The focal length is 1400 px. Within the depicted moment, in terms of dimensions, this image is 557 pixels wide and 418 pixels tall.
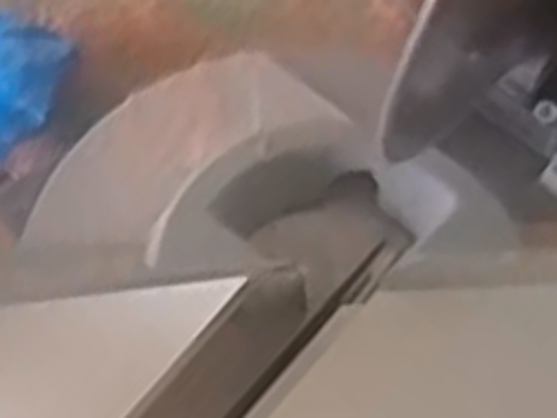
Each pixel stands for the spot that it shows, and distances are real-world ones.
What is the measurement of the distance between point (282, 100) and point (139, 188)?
78 mm

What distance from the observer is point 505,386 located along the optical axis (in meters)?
0.546

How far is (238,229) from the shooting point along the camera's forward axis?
57.2 cm

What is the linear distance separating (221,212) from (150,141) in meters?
0.054

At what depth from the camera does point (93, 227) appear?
57.6cm

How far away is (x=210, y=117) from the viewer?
60.4cm

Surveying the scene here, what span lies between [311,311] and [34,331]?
120 millimetres

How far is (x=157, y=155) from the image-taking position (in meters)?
0.593

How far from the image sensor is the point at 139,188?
1.918 feet

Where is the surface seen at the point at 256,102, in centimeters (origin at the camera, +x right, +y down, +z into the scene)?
(-1.0, -4.7, 61.2)

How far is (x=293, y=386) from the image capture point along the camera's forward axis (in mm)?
532

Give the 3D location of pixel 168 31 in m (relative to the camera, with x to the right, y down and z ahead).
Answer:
(-0.057, -0.092, 0.722)

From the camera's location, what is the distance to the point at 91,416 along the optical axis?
49.4 cm

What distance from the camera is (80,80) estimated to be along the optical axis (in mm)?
711

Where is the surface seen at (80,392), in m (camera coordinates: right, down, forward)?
(-0.071, 0.066, 0.496)
